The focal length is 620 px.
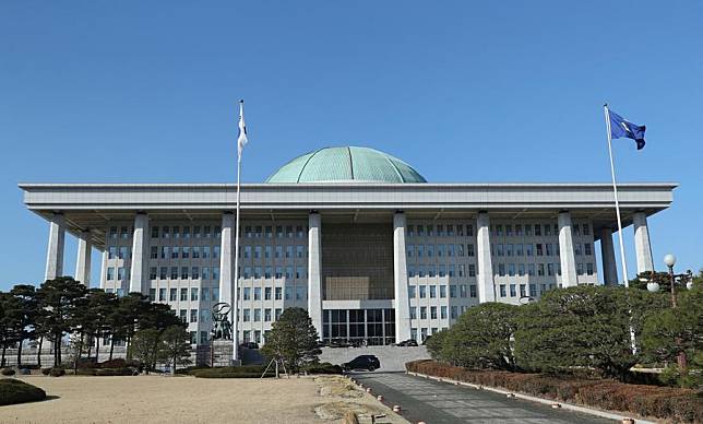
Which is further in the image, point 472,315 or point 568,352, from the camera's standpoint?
point 472,315

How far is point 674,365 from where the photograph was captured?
18.0 meters

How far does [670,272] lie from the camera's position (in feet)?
87.2

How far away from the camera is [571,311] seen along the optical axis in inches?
1111

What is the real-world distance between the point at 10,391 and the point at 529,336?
22388 mm

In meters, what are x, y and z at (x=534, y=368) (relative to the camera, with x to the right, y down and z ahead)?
(8.74, 7.49, 29.61)

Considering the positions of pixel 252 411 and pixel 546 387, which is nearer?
pixel 252 411

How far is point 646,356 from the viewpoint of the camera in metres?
20.8

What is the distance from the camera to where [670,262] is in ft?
85.4

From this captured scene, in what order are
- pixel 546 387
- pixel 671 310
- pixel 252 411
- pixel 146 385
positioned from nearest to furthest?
1. pixel 671 310
2. pixel 252 411
3. pixel 546 387
4. pixel 146 385

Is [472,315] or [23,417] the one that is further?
[472,315]

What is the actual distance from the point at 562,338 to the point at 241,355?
147 ft

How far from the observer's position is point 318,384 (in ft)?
117

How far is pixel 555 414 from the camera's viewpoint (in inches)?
814

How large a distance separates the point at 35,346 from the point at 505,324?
6032 cm

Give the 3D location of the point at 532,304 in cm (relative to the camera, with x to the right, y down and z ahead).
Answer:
(981, 501, 3362)

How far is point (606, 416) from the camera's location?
1962 centimetres

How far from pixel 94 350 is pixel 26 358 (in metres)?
10.0

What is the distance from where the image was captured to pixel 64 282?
61719 mm

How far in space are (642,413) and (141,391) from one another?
76.4 ft

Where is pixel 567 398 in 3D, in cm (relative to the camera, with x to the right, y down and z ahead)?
(840, 725, 2414)

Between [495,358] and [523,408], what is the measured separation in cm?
1518

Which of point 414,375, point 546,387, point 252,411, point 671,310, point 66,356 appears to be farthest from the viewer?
point 66,356
